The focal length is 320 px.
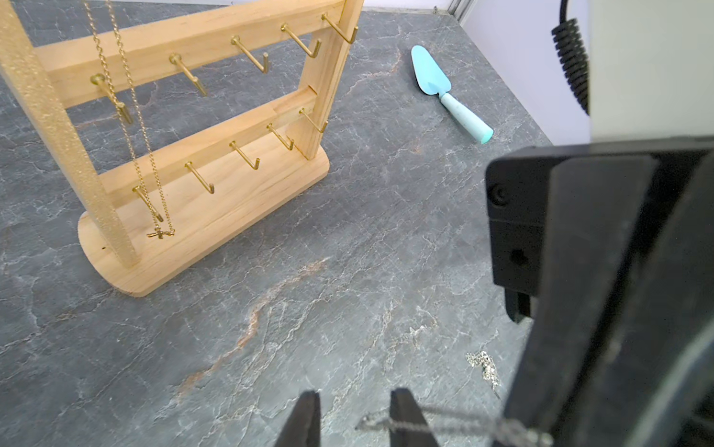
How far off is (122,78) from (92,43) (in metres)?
0.018

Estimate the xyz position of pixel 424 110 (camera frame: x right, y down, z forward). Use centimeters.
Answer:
(10.9, -17.1, 52.8)

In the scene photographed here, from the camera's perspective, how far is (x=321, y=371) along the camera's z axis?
295mm

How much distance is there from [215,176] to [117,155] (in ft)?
0.322

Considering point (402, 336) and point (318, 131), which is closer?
point (318, 131)

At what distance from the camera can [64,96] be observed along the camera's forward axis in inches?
5.96

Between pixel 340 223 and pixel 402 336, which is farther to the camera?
pixel 340 223

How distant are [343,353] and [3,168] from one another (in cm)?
34.7

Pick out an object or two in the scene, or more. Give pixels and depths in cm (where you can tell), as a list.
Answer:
- blue trowel (447, 96): 54.4 cm
- gold chain (131, 89)
- necklace (457, 425)
- jewelry display stand (204, 220): 31.0 cm

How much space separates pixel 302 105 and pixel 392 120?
0.686 ft

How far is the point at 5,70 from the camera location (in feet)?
0.407

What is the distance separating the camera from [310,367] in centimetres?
29.4

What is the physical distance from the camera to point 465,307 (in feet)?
1.250

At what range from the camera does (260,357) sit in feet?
0.928

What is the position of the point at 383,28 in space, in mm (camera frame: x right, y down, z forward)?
(48, -339, 601)

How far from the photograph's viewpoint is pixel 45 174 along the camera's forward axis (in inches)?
11.44

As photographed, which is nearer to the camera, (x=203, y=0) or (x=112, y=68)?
(x=112, y=68)

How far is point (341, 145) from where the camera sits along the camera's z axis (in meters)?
0.432
